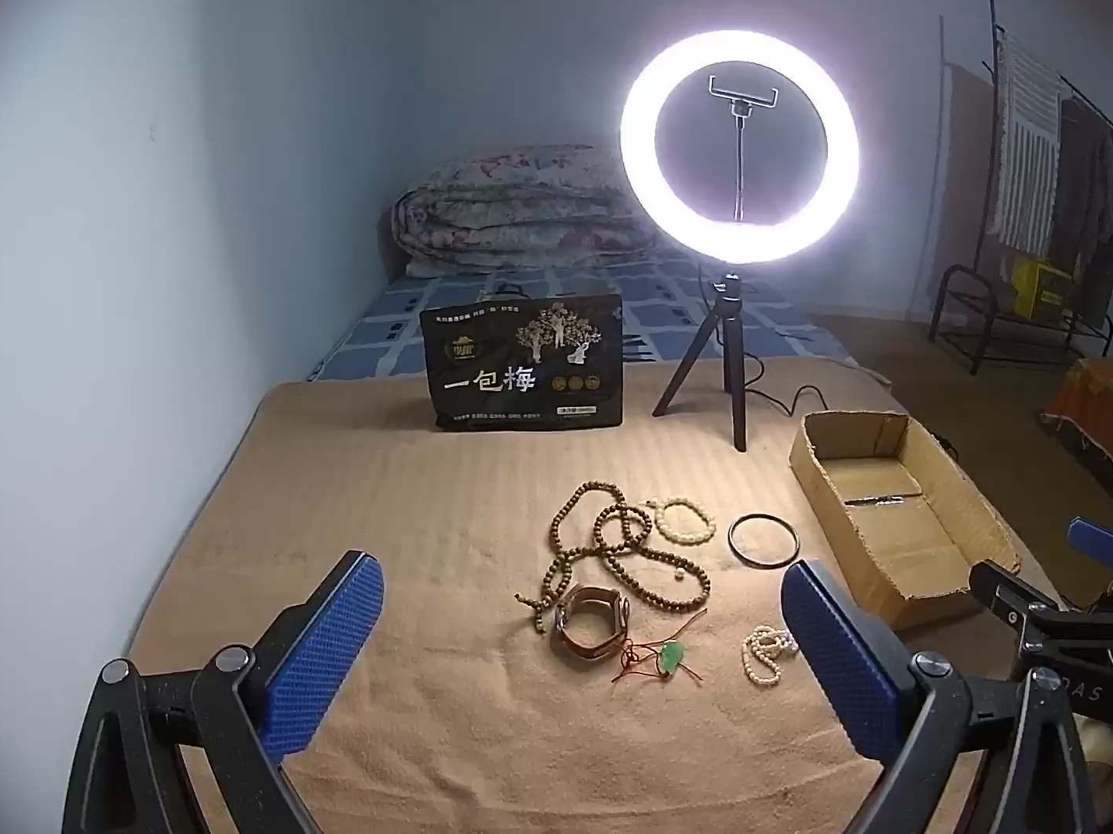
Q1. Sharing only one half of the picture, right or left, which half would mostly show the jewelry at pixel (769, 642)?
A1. Right.

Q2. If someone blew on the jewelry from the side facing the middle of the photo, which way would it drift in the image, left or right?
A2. Right.

